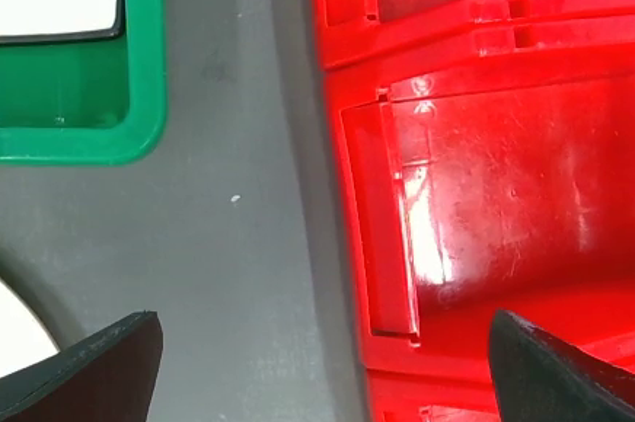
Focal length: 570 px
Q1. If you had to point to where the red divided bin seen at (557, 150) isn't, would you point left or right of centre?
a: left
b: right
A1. a

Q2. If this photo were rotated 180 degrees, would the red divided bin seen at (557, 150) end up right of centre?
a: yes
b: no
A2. b

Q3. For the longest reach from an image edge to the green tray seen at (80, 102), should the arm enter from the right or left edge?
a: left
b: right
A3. b

